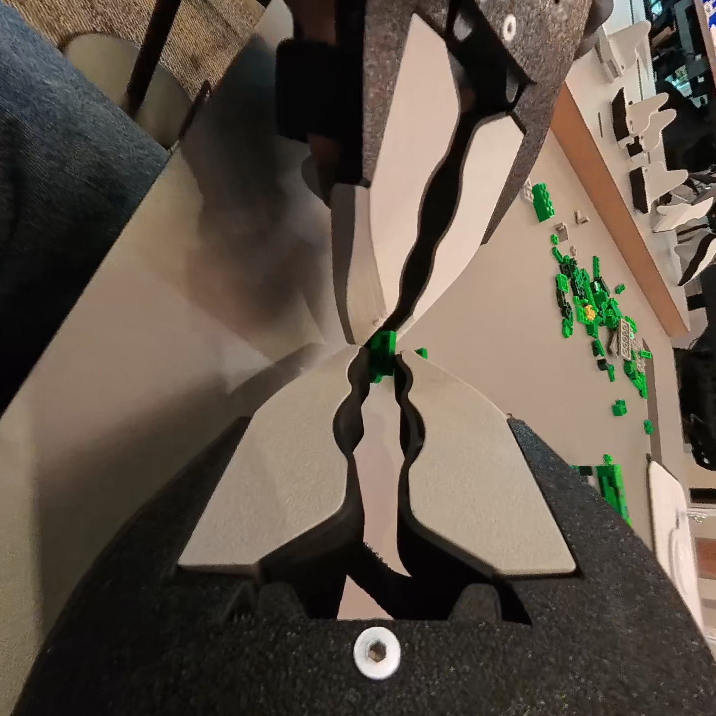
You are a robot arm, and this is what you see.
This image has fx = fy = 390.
How do the spot at (496, 512) and the spot at (469, 351) compare, which is closer to the camera?
=> spot at (496, 512)
So how far is the spot at (245, 140) from the spot at (469, 351)? Report lengths in mm. Digits only.
=> 161
Can you tell how far the spot at (527, 466) is from the camera? Report lengths in mm. Digits only.
=> 78
